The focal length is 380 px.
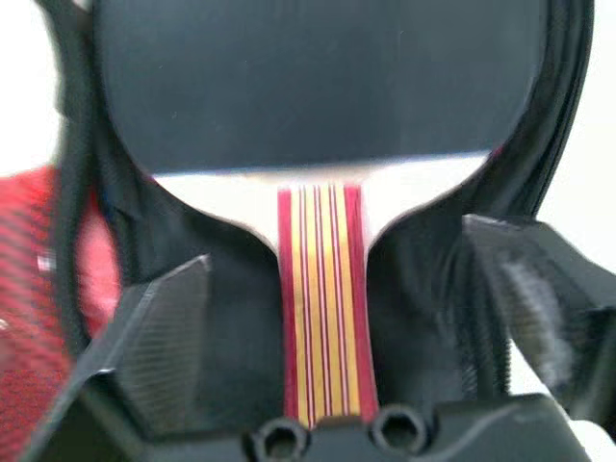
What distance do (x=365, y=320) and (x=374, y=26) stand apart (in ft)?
0.331

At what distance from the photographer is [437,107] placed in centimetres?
12.9

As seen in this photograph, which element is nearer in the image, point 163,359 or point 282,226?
point 163,359

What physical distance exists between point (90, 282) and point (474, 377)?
0.129 m

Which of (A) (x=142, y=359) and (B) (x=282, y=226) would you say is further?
(B) (x=282, y=226)

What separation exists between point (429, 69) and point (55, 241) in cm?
13.9

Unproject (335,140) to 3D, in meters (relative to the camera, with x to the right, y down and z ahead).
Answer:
(0.011, -0.031, 0.128)

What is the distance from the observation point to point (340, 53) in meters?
0.132

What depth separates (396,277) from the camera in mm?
124

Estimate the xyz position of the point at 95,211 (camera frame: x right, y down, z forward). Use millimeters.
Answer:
(-71, -7, 129)

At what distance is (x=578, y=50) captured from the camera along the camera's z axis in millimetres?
134

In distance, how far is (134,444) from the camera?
0.204 ft

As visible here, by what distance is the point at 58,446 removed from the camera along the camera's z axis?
0.172ft

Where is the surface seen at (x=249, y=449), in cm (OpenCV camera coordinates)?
(-0.8, 3.1, 5.3)

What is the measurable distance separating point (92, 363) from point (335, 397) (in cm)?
6.9

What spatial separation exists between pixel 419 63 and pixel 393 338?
0.309 feet

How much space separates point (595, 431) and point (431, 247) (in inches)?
2.77

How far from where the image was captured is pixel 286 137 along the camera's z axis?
0.128 meters

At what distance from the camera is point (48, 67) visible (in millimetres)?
138

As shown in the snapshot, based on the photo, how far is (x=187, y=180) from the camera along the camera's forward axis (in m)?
0.126

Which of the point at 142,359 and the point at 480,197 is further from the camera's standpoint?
the point at 480,197
